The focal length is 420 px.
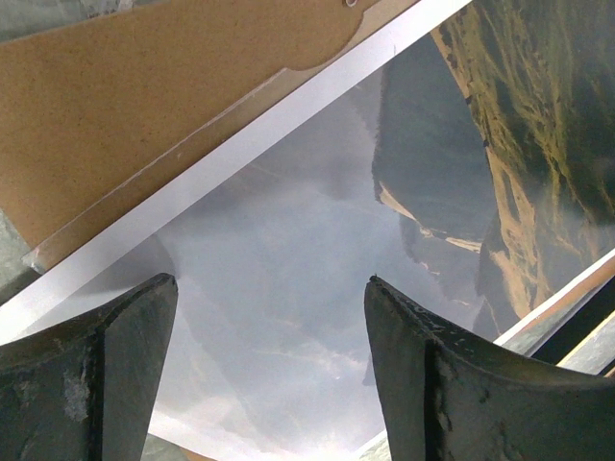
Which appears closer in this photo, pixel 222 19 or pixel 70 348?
pixel 70 348

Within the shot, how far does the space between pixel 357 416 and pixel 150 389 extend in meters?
0.22

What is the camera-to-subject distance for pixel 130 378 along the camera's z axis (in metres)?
0.10

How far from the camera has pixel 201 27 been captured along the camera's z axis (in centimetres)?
11.5

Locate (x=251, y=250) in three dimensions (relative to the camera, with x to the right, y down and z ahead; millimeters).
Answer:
(-23, 8, 167)

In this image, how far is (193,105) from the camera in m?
0.12

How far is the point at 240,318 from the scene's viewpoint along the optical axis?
0.19 metres

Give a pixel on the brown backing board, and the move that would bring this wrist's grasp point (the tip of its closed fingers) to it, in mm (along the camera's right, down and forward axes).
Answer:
(119, 115), offset (-40, -52, -32)

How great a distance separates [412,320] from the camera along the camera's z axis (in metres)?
0.10

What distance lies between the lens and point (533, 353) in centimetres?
42.8

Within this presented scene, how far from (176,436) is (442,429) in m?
0.18

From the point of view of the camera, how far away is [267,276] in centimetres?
18.0

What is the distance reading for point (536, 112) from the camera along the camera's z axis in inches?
8.18

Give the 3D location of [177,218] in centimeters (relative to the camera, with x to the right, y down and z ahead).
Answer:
(-4.6, -0.4, 14.3)

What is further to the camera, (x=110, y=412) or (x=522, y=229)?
(x=522, y=229)

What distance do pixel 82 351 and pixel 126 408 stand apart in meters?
0.03

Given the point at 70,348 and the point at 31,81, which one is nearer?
the point at 70,348

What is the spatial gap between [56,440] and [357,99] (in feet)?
0.44
